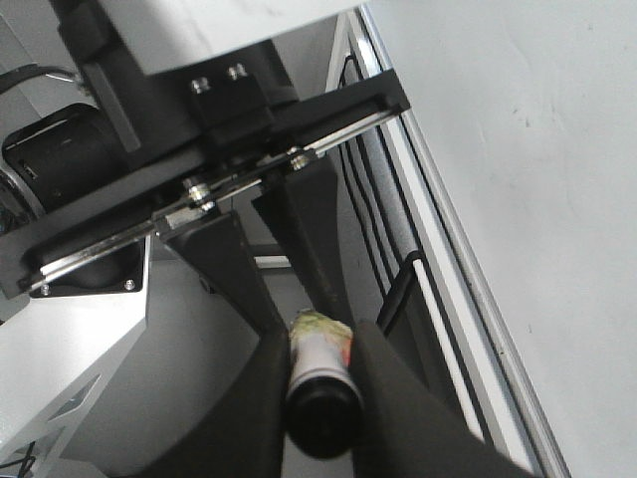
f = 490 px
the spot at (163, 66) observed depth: 3.9 inches
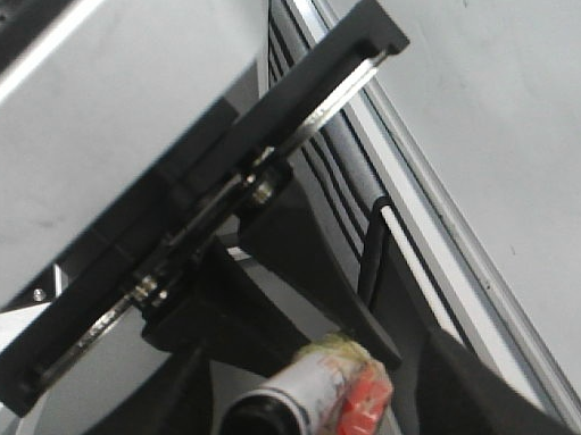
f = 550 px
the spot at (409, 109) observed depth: 16.3 inches
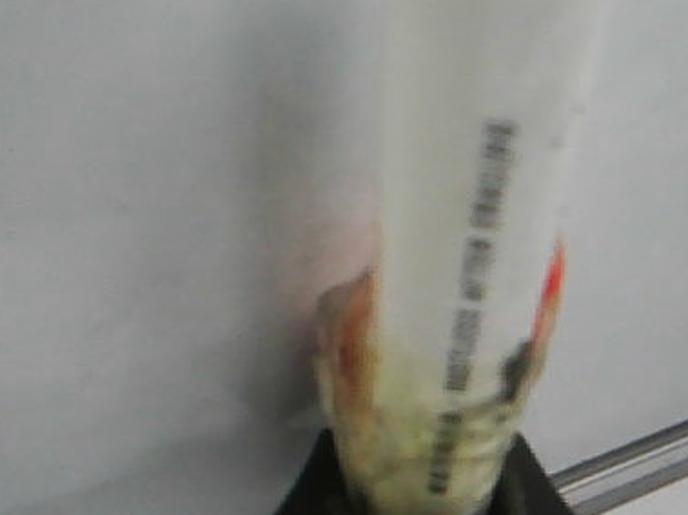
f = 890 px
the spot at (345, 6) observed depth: 3.0 inches
